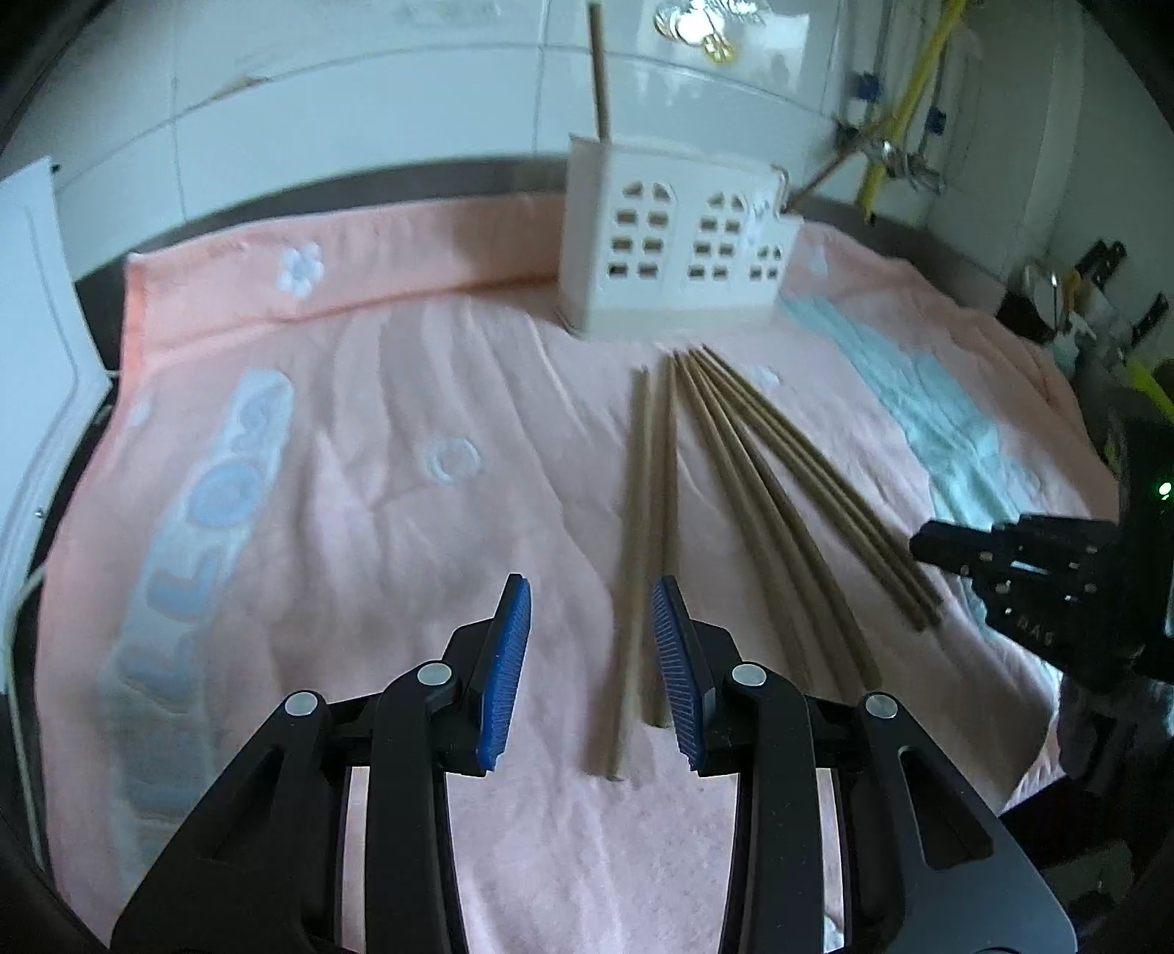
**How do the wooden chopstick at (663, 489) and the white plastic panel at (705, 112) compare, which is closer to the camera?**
wooden chopstick

